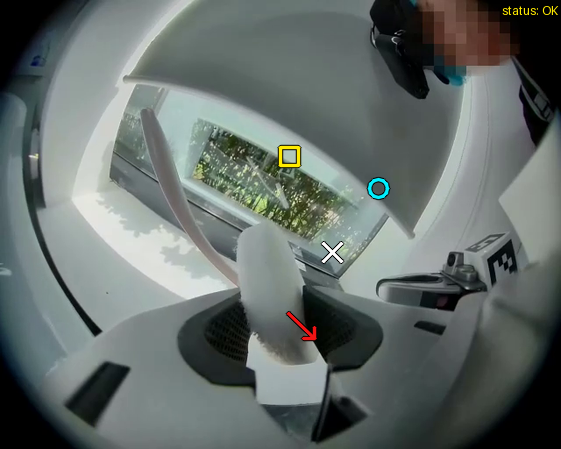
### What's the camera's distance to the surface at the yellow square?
The surface at the yellow square sits about 45.9 cm away.

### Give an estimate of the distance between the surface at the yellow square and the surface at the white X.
Around 41.6 cm, point to point.

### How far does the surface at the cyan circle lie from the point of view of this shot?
I'd estimate 20.4 cm.

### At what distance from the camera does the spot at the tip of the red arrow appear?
Looks like 6.1 cm.

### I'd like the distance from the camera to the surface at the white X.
Somewhere near 52.5 cm.

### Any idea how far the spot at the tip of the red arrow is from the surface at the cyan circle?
approx 25.0 cm

